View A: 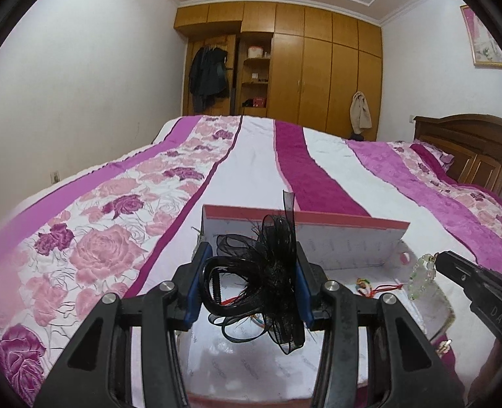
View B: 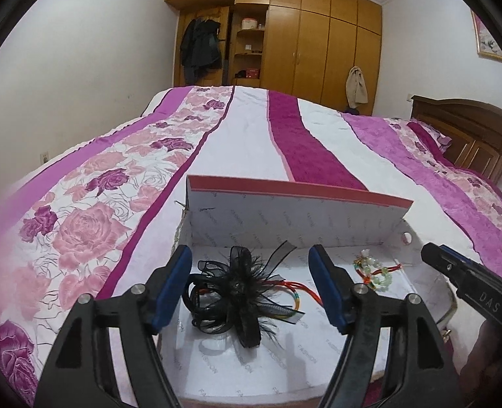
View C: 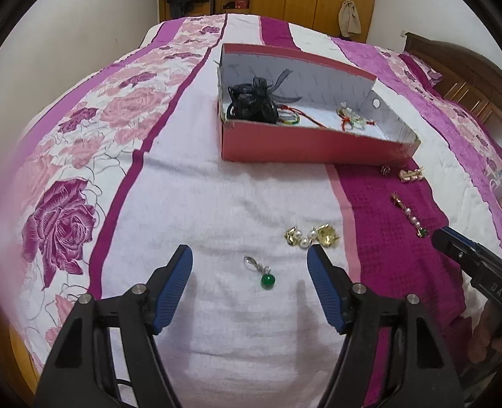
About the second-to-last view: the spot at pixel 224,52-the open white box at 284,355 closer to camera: open white box at 284,355
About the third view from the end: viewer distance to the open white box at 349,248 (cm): 22.7
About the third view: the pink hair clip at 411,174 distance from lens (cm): 20.7
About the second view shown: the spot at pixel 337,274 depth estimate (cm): 8.3
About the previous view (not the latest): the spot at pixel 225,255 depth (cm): 20.5
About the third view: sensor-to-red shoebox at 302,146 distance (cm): 17.6
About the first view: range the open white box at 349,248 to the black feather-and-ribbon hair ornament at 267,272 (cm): 17.1
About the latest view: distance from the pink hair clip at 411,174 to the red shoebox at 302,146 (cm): 17.3
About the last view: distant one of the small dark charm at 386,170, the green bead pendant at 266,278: small dark charm
